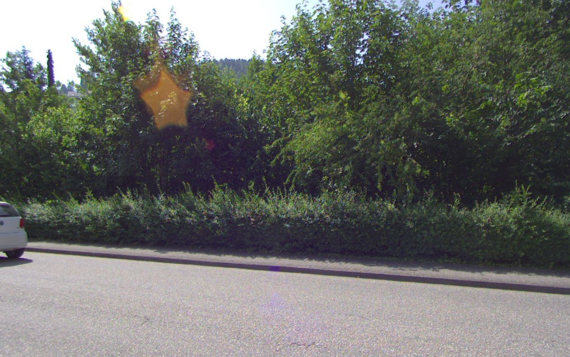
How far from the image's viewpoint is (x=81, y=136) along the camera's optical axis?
16107mm

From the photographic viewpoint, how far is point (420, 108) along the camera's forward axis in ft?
32.6

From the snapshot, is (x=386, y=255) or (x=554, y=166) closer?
(x=386, y=255)

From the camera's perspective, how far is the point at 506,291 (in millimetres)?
6826

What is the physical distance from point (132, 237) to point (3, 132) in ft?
28.6

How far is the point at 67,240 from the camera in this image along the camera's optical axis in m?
12.1

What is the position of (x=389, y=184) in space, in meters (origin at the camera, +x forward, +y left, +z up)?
(11.53, -2.72, -0.17)

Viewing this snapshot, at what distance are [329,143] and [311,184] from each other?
1.88 meters

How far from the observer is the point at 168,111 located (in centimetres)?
1405

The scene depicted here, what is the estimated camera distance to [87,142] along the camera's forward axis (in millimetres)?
15322

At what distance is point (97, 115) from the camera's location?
14418 millimetres

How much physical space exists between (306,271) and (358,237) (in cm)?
198

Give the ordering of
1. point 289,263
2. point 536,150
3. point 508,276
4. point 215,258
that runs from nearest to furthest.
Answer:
point 508,276
point 289,263
point 215,258
point 536,150

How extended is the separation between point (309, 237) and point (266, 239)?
1.13 m

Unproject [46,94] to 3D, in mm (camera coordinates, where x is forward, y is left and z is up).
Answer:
(18675, 10977, 3741)

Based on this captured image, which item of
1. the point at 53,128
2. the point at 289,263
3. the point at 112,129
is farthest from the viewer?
the point at 53,128

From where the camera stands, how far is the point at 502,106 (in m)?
10.8

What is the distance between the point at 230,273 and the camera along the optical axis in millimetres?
7996

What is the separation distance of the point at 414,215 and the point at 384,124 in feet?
7.48

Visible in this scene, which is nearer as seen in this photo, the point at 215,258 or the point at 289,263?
the point at 289,263

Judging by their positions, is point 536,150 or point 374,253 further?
point 536,150

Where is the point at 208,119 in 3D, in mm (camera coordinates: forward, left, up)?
(13246, 2421, 1776)

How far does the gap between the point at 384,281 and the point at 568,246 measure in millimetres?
3601
